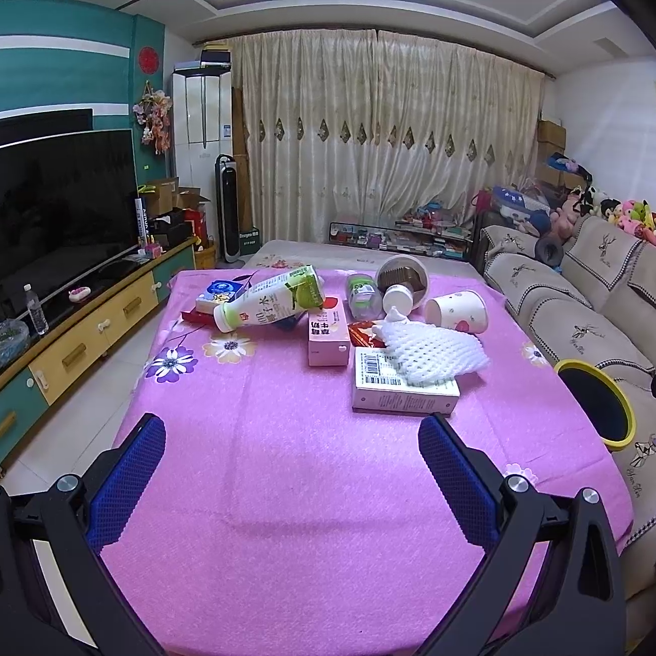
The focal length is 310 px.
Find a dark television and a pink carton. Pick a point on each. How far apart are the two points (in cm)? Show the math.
Dark television: pixel (39, 213), depth ≈ 108.8 cm
Pink carton: pixel (328, 344), depth ≈ 35.9 cm
Offset across the image ≈ 141.8 cm
Depth offset = 108.8 - 35.9 = 72.9 cm
Total distance = √(offset across the image² + depth offset²) = √(141.8² + 72.9²) = 159.4 cm
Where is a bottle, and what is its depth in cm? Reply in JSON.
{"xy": [36, 313], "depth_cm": 102.2}
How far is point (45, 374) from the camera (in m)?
1.042
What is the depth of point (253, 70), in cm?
211.0
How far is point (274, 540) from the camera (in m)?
0.199
